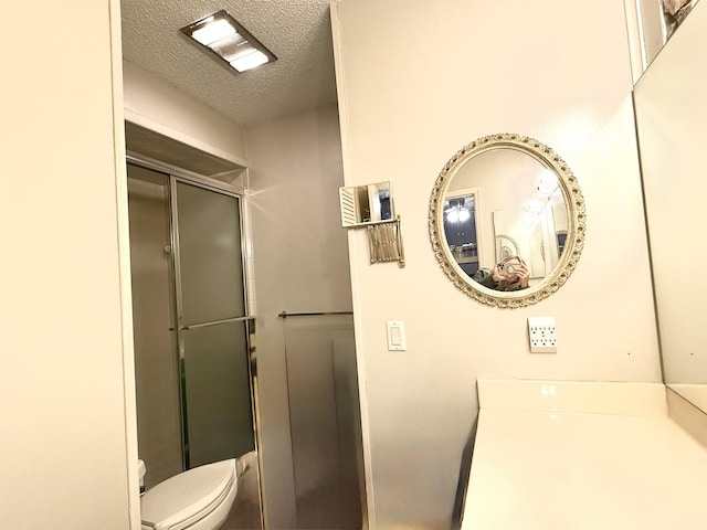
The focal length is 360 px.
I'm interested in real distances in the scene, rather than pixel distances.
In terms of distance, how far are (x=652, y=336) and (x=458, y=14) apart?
1.27m

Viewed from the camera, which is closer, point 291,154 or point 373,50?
point 373,50

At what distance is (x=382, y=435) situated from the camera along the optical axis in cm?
139

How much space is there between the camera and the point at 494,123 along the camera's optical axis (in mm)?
1253

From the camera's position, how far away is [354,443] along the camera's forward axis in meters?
2.11

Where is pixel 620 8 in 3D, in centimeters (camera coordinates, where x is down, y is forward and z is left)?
(-81, 112, -84)

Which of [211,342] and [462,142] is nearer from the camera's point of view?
[462,142]

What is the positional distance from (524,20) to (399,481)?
5.65 ft

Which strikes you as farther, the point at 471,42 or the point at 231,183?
the point at 231,183

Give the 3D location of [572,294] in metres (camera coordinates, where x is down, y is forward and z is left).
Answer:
(0.10, 1.18, -0.72)

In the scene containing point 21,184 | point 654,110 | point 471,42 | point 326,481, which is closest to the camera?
point 21,184

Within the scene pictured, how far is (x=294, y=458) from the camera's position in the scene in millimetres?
2289

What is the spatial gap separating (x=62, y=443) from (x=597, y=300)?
1434mm

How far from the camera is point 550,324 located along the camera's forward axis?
1189mm

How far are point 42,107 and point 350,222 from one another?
0.95 meters

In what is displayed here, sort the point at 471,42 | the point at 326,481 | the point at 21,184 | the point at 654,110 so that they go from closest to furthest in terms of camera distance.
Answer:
the point at 21,184 < the point at 654,110 < the point at 471,42 < the point at 326,481

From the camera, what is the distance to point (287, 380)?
2322 mm

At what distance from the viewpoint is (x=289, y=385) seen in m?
2.31

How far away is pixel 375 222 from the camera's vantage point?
138cm

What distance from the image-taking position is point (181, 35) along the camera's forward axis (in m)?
1.51

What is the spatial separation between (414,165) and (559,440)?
3.27 ft

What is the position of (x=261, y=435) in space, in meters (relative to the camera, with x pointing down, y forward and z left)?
(1.12, 2.33, 0.60)

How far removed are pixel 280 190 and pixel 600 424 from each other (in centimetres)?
202
